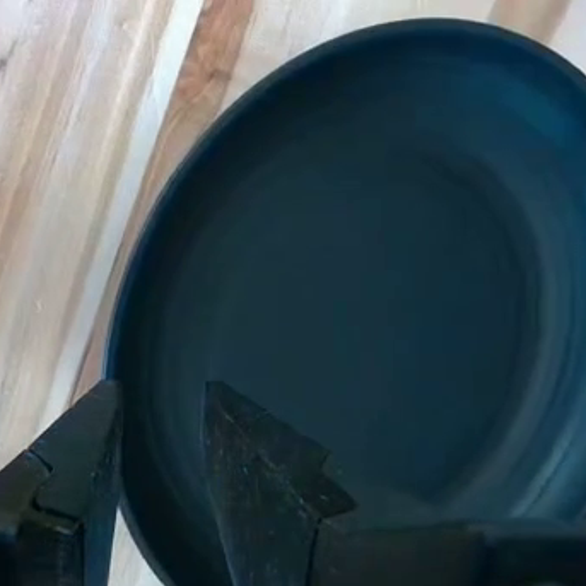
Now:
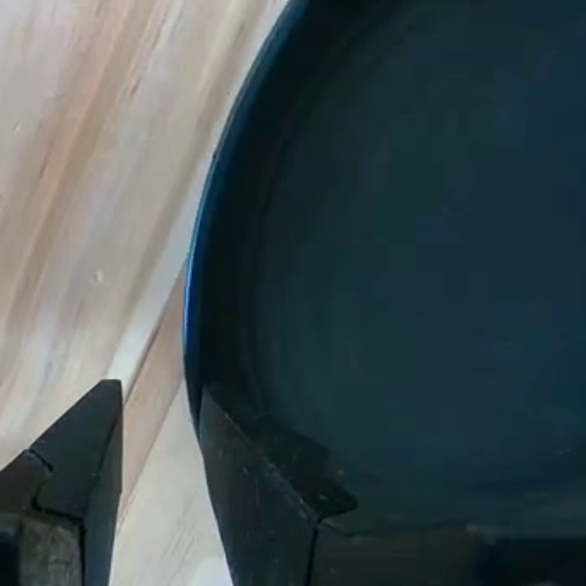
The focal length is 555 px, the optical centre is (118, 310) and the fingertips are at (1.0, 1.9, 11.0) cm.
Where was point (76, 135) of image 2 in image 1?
[11, 197]
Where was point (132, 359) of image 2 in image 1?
[70, 373]
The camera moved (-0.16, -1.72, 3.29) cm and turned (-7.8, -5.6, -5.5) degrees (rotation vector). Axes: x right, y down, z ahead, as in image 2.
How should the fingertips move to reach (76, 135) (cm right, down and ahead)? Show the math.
Same point in image 1: (11, 197)
Lens distortion: small
With the camera's turn undone = (11, 197) rotated by (7.8, 5.6, 5.5) degrees = (79, 110)
Shift in y = 110 − 135 = -25 px
Pixels from centre = 110 − 310 = -200 px
Depth = (focal length × move down − pixels from centre × move ahead) / shift = (555 × (-1.72) − (-200) × 3.29) / (-25) = (-954.6 − (-658)) / (-25) = -296.6 / (-25) = 11.9 cm
Right of the camera = (x − centre x) × depth / focal length = (76 − 118) × 11.9 / 555 = -0.9 cm
Down from the camera = (y − centre y) × depth / focal length = (135 − 310) × 11.9 / 555 = -3.8 cm
Offset = (right, down, depth) − fingertips = (-0.9, -3.8, 11.9) − (1.0, 1.9, 11.0) = (-1.9, -5.7, 0.9) cm
Between the fingers? no
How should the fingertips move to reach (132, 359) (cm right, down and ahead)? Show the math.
Same point in image 1: (70, 373)
Lens distortion: small
With the camera's turn undone = (70, 373) rotated by (7.8, 5.6, 5.5) degrees = (122, 295)
Shift in y = 295 − 359 = -64 px
Pixels from centre = 295 − 310 = -15 px
Depth = (focal length × move down − pixels from centre × move ahead) / shift = (555 × (-1.72) − (-15) × 3.29) / (-64) = (-954.6 − (-49.35)) / (-64) = -905.25 / (-64) = 14.1 cm
Right of the camera = (x − centre x) × depth / focal length = (132 − 118) × 14.1 / 555 = 0.4 cm
Down from the camera = (y − centre y) × depth / focal length = (359 − 310) × 14.1 / 555 = 1.2 cm
Offset = (right, down, depth) − fingertips = (0.4, 1.2, 14.1) − (1.0, 1.9, 11.0) = (-0.6, -0.7, 3.1) cm
Between the fingers? no
